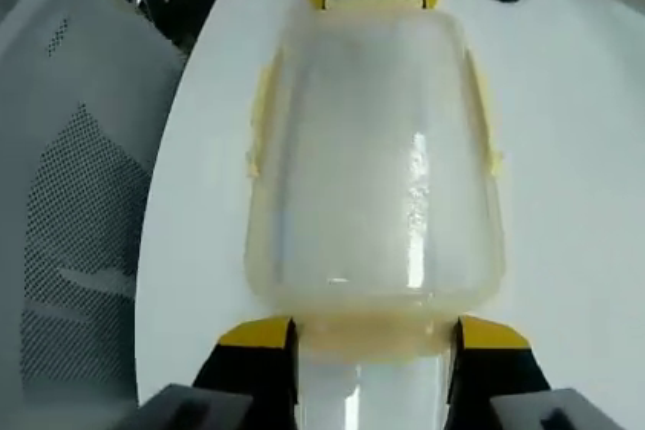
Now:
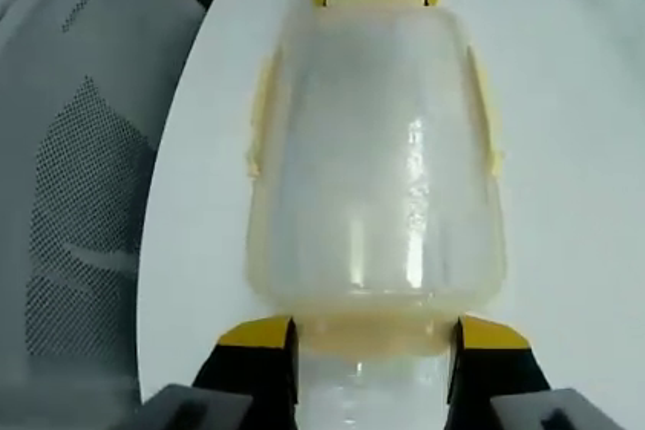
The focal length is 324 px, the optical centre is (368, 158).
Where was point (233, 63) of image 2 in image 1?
[216, 134]
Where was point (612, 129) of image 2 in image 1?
[632, 204]
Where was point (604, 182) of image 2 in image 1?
[617, 269]
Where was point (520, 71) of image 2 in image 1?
[543, 143]
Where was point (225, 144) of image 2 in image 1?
[210, 240]
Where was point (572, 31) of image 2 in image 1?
[599, 84]
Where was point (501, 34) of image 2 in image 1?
[525, 95]
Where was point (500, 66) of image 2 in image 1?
[522, 139]
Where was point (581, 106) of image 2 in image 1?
[604, 181]
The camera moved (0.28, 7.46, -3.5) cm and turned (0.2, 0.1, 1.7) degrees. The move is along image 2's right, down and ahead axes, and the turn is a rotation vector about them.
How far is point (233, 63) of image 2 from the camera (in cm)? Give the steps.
Match in image 1: (216, 134)
Lens distortion: too large to triangulate
Estimated depth ≈ 27.6 cm
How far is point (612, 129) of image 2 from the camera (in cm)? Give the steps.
Match in image 1: (632, 204)
Lens distortion: too large to triangulate
Estimated depth ≈ 28.9 cm
